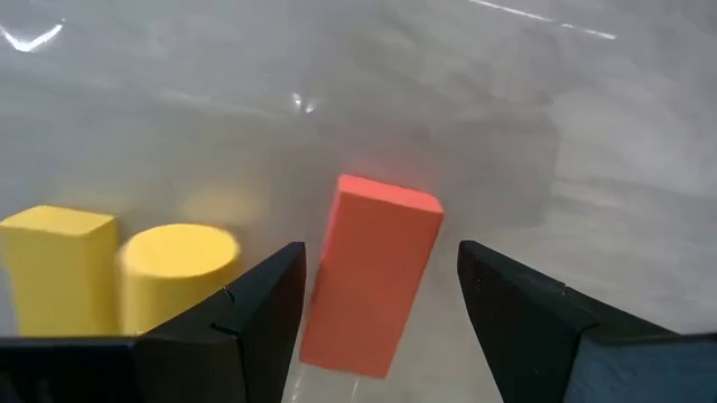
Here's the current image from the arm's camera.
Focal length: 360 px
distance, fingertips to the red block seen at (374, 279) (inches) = 0.3
